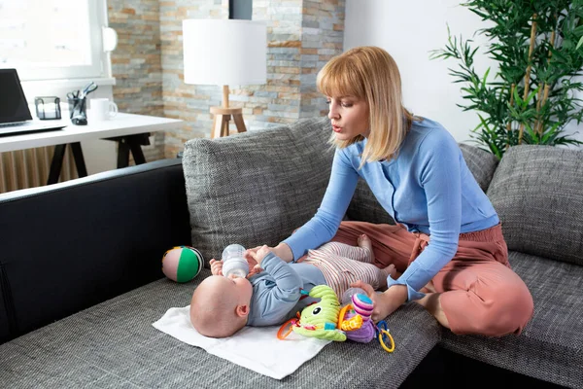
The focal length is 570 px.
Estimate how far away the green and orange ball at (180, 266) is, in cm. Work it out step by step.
Edge pixels: (161, 264), (203, 264)
Physical span ≈ 12.8 cm
Apparent span = 203 − 161 = 42 px
Depth = focal length × physical span ÷ apparent span = 570 × 12.8 ÷ 42 = 173.7 cm
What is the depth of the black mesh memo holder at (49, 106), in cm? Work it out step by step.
Edge pixels: (34, 108), (61, 108)
Physical span ≈ 13.3 cm
Apparent span = 61 − 34 = 27 px
Depth = focal length × physical span ÷ apparent span = 570 × 13.3 ÷ 27 = 280.8 cm
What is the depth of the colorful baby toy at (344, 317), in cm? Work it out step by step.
Edge pixels: (276, 332), (395, 346)
Physical span ≈ 29.0 cm
Apparent span = √((395 − 276)² + (346 − 332)²) = 120 px
Depth = focal length × physical span ÷ apparent span = 570 × 29.0 ÷ 120 = 137.8 cm
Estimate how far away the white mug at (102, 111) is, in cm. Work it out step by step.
Edge pixels: (87, 111), (118, 111)
Physical span ≈ 16.1 cm
Apparent span = 118 − 87 = 31 px
Depth = focal length × physical span ÷ apparent span = 570 × 16.1 ÷ 31 = 296.0 cm
